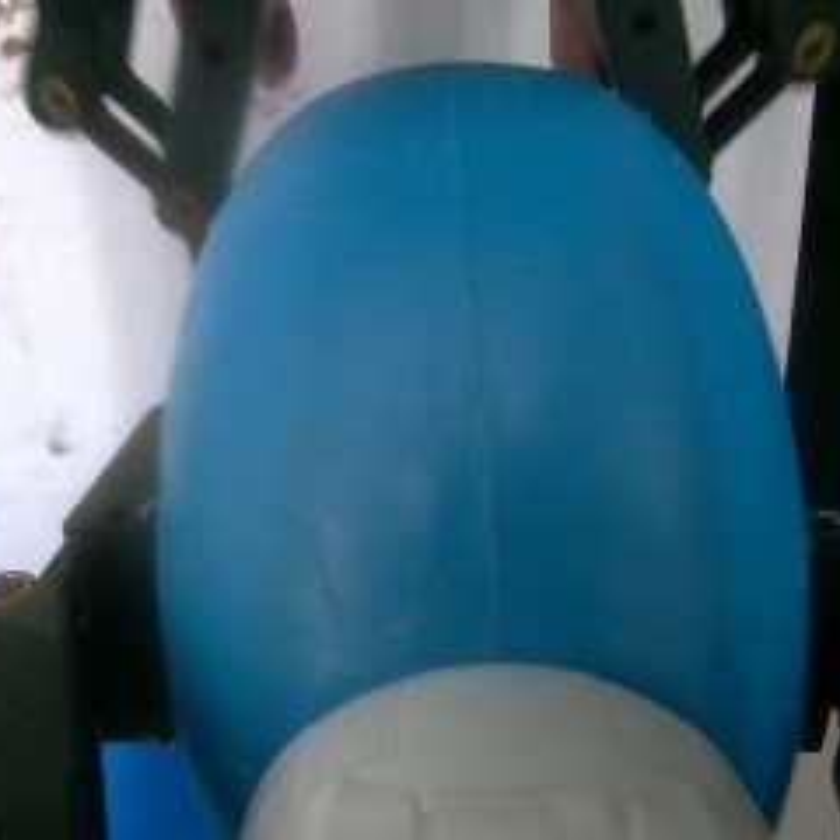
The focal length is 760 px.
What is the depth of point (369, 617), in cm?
6.5
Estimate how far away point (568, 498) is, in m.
0.065
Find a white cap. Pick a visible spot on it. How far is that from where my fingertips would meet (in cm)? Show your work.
Where the fingertips would meet: at (422, 471), depth ≈ 11.4 cm
White cap: at (484, 750), depth ≈ 5.4 cm
Forward = object depth − fingertip depth = 5.4 − 11.4 = -6.0 cm
Right of the fingertips ≈ -0.1 cm
Down from the fingertips ≈ 1.6 cm
Total distance = √(forward² + right² + down²) = √((-6.0)² + (-0.1)² + 1.6²) = 6.2 cm
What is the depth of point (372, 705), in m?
0.060
